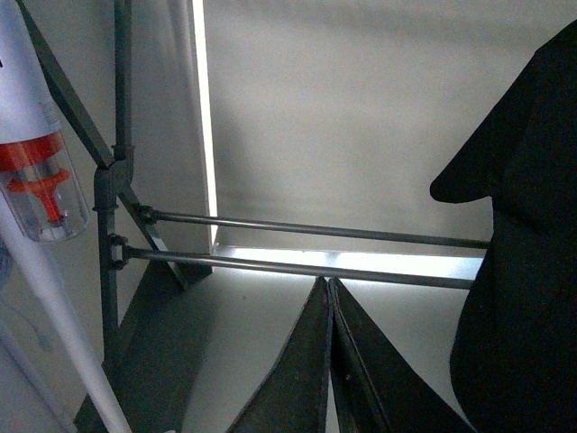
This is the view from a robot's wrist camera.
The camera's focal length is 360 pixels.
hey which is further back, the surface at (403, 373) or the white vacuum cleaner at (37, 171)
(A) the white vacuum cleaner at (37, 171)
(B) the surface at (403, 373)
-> (A) the white vacuum cleaner at (37, 171)
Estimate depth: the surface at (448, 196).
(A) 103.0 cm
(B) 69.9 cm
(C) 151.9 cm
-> (B) 69.9 cm
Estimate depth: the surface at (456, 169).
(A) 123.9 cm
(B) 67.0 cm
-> (B) 67.0 cm
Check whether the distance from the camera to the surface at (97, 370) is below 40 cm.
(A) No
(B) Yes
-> (A) No
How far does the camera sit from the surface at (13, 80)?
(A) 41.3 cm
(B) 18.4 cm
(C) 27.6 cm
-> (A) 41.3 cm
